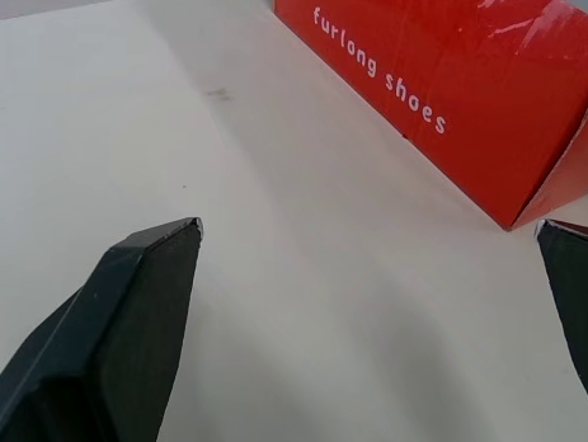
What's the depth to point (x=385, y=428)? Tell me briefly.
The camera is 13 centimeters from point (x=385, y=428).
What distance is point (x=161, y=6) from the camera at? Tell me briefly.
Somewhere near 27 centimeters.
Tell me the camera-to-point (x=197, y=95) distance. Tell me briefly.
Estimated at 22 centimeters.
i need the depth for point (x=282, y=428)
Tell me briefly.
About 13 centimeters.
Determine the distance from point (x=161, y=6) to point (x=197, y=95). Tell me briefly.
Best guess: 9 centimeters.
